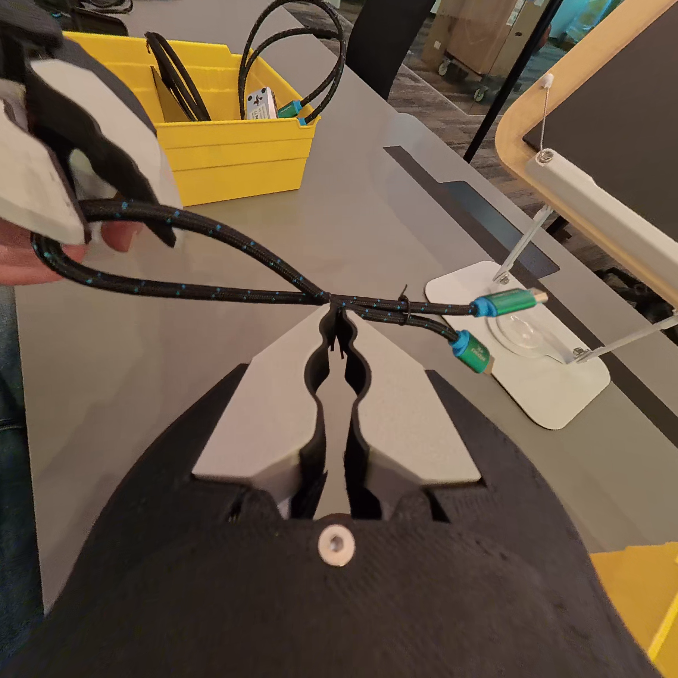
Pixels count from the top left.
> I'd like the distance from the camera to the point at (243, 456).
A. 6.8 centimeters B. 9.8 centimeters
A
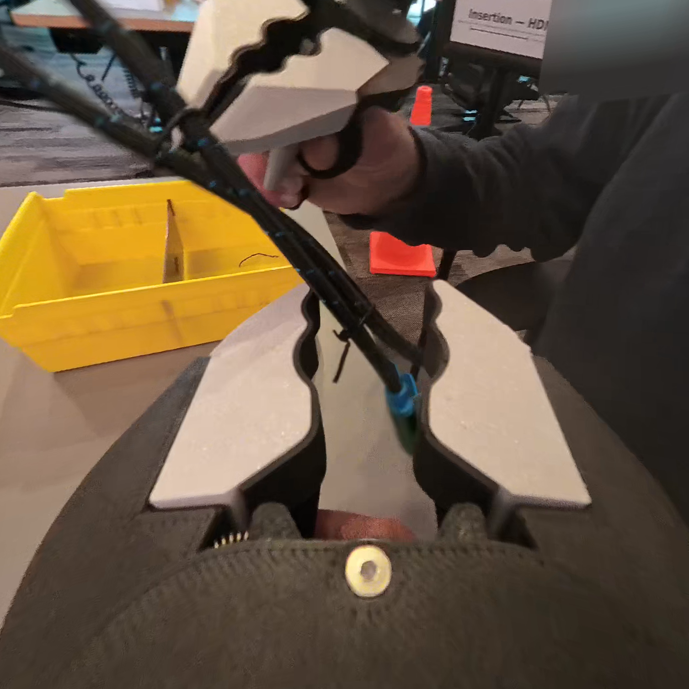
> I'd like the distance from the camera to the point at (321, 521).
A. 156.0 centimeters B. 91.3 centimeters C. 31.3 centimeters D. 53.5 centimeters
C
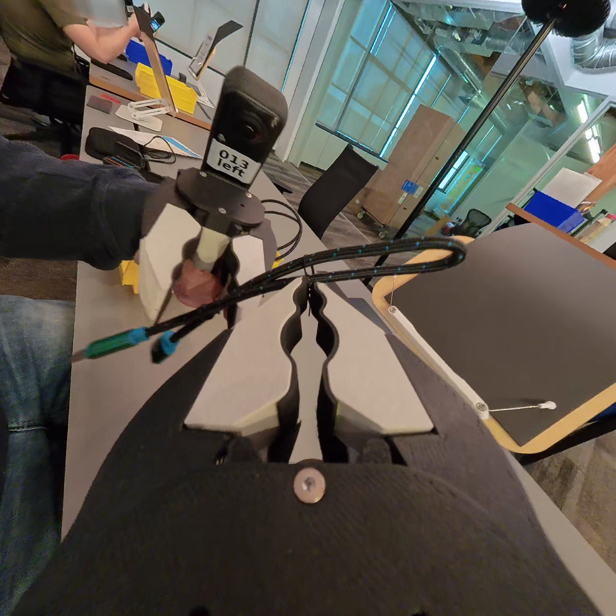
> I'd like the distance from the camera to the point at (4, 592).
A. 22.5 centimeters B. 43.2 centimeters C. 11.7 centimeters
A
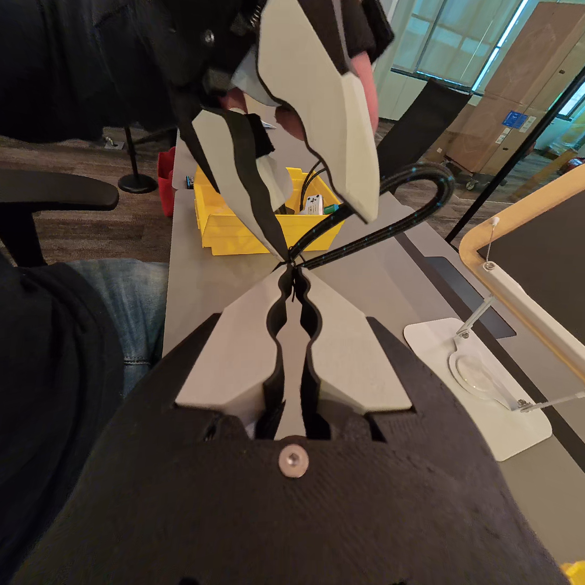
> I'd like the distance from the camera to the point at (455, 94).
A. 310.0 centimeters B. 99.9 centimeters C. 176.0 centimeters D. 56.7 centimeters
B
